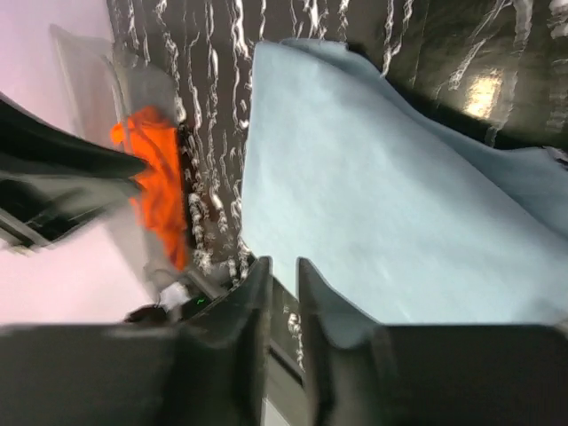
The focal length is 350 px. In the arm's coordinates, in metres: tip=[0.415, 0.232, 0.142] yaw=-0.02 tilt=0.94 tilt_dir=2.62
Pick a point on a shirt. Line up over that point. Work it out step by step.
Shirt: at (382, 205)
Spot straight below the gripper: (419, 197)
Error right in the image ≈ -0.024 m
Error up in the image ≈ -0.013 m
Image right, in the arm's axes = (cos(yaw), sin(yaw)) = (cos(-0.02), sin(-0.02)) = (1.000, -0.020)
Image up, in the arm's axes = (-sin(yaw), cos(yaw)) = (0.020, 1.000)
Move = error right × image right + error up × image up = -0.024 × (1.000, -0.020) + (-0.013) × (0.020, 1.000) = (-0.024, -0.013) m
Goal = tip + move = (0.415, 0.232) + (-0.024, -0.013) = (0.391, 0.219) m
Length of the move = √((-0.024)² + (-0.013)²) = 0.027 m
Already lined up (within 0.02 m)? 0.027 ≥ 0.02, so no
